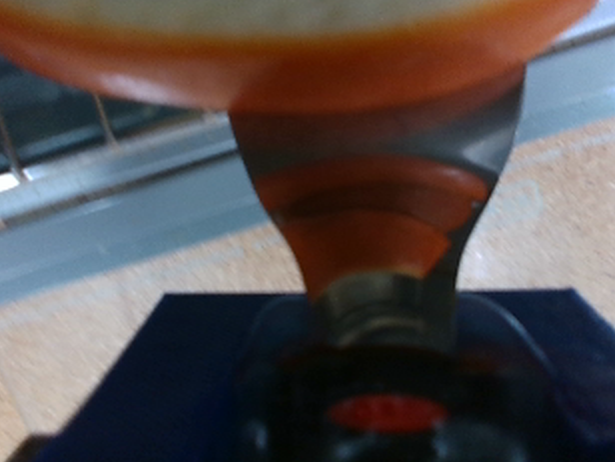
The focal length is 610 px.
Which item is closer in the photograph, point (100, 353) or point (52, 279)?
point (52, 279)

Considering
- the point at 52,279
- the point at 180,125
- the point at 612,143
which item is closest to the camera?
the point at 180,125

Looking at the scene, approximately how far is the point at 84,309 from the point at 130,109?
0.402ft

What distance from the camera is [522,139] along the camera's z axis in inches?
6.96

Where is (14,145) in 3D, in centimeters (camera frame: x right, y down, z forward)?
(-7.5, -2.2, 15.9)

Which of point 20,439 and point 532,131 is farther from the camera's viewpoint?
point 20,439

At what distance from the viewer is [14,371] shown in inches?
10.06

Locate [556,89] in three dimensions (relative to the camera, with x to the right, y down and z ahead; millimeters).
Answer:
(69, -39, 169)

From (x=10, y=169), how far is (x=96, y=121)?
2.7 cm

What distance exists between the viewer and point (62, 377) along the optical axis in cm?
25.5

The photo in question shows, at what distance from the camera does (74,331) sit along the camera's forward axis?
0.828ft

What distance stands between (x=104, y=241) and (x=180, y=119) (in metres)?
0.045

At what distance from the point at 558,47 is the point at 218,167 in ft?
0.320

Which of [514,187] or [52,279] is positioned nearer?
[52,279]

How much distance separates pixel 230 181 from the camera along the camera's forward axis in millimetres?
173

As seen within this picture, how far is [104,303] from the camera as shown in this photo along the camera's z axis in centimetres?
25.1

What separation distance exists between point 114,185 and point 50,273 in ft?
0.115

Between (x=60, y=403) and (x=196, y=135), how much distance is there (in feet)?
0.511

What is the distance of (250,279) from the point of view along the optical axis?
0.815 ft

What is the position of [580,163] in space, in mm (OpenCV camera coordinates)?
(108, -27, 241)

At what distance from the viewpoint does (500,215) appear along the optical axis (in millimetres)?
244

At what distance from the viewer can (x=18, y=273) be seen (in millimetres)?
178

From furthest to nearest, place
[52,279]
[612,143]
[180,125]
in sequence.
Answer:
[612,143] → [52,279] → [180,125]
